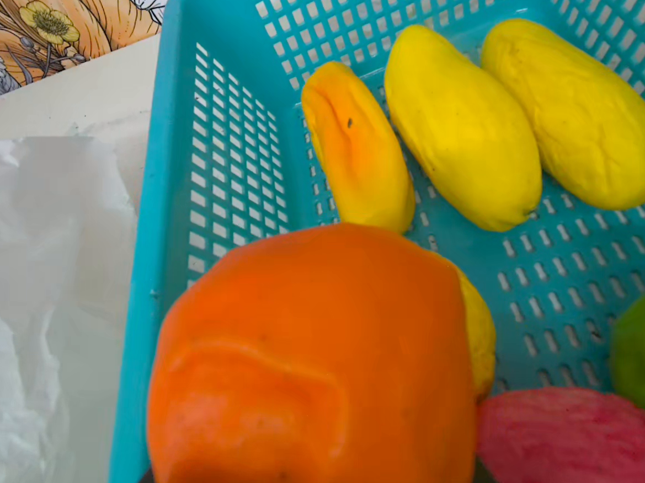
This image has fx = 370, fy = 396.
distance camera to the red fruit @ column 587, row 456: 11.8 cm
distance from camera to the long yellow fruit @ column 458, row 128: 18.1 cm
